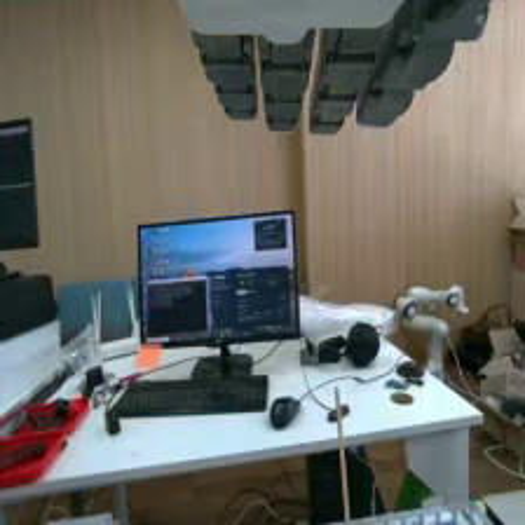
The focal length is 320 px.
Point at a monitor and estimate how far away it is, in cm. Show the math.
Position in the image: (223, 282)
Endpoints: (139, 300), (295, 289)
Apparent span = √((295 - 139)² + (300 - 289)²) = 156 px
Real span ≈ 52.5 cm
Depth = focal length × real span / apparent span = 320 × 52.5 / 156 = 107.7 cm
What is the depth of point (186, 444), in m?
0.745
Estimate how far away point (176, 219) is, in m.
2.686
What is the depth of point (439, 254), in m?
2.838
